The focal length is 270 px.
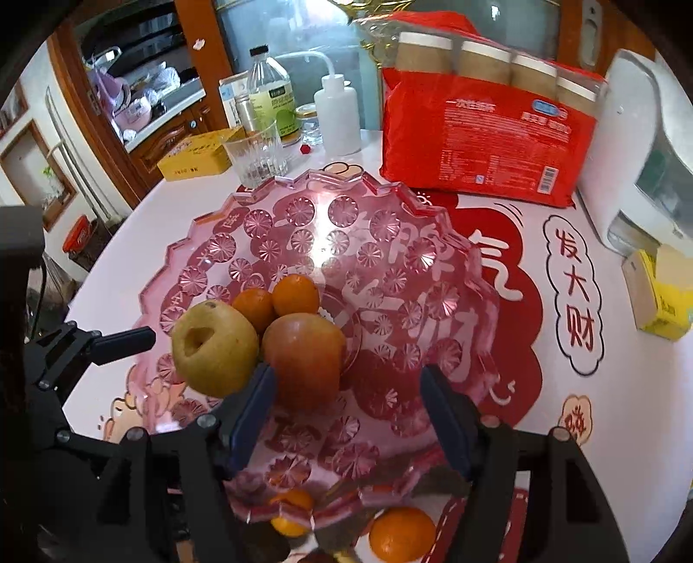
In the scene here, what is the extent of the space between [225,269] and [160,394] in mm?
146

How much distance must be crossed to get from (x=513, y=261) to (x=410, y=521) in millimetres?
257

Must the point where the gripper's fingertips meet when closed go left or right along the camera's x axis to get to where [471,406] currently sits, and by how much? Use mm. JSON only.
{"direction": "right", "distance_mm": 43}

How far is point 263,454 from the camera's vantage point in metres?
0.18

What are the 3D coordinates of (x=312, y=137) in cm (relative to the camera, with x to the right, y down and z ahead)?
(-6.0, -27.0, 38.5)

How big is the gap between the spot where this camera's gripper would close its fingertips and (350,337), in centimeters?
9.1

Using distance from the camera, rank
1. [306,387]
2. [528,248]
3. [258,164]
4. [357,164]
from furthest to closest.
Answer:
[357,164], [258,164], [528,248], [306,387]

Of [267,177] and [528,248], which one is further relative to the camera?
[267,177]

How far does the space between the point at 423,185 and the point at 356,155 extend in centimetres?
13.1

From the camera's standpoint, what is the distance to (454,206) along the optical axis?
0.29 metres

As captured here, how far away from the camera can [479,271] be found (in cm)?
16.1

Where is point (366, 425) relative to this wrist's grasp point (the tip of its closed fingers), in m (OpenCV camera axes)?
(0.011, 0.047, 0.029)

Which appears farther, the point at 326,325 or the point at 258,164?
the point at 258,164

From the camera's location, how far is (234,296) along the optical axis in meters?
0.24

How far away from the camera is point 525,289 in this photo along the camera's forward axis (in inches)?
8.80

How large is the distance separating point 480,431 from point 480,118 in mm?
285

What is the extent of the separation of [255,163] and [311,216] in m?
0.16

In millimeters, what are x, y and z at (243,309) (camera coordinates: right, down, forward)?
(-85, 10, 204)

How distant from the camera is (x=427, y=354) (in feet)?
0.57

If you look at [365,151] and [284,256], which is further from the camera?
[365,151]

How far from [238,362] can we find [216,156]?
0.38m

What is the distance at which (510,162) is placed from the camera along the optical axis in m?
0.24

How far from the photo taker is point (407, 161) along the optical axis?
274 millimetres

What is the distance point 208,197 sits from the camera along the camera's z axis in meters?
0.36

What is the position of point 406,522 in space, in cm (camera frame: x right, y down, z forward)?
(3.7, 14.1, 11.9)

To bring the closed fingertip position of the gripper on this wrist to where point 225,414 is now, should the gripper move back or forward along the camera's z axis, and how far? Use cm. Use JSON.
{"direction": "back", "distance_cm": 4.9}

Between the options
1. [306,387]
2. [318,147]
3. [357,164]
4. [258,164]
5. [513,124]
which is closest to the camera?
[306,387]
